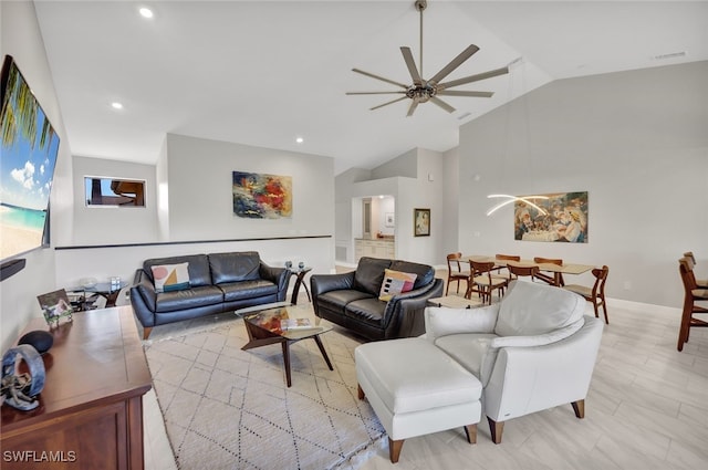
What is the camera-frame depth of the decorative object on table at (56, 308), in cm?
189.6
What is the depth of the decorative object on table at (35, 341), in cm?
147.4
